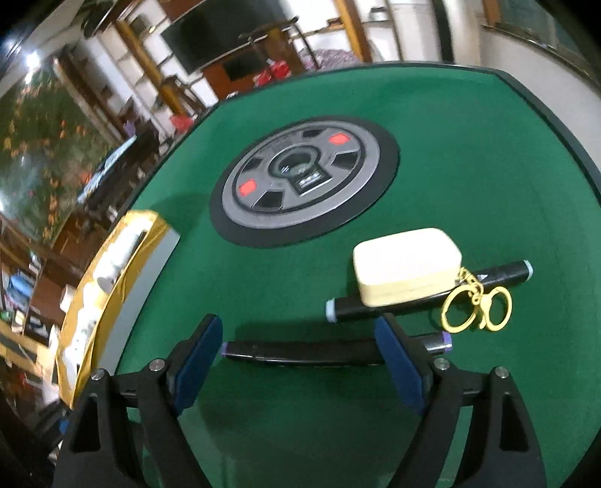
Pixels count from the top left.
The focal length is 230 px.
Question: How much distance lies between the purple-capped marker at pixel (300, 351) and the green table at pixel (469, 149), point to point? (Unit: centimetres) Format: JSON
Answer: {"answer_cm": 25.2}

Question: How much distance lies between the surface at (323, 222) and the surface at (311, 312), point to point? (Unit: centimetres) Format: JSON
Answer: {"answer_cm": 7.6}

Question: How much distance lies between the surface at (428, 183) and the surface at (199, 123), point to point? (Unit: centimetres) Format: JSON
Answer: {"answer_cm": 64.7}

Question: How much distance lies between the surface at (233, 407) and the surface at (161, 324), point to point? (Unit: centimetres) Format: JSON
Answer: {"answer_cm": 11.8}

